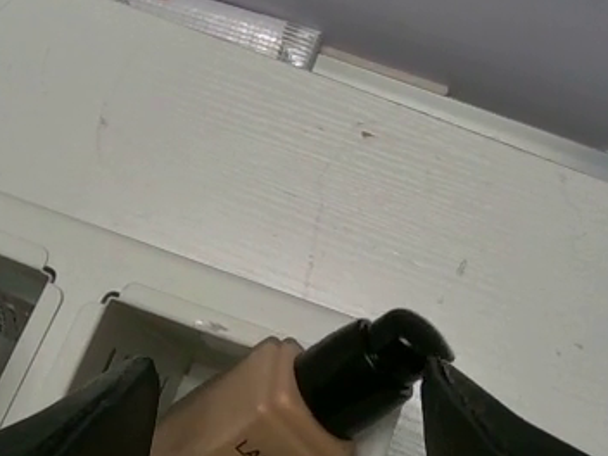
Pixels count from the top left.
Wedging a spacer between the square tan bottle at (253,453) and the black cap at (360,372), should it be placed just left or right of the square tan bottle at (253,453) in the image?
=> right
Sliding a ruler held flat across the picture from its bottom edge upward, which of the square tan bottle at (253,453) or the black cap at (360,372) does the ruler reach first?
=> the square tan bottle
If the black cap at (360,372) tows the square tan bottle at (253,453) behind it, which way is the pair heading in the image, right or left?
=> right
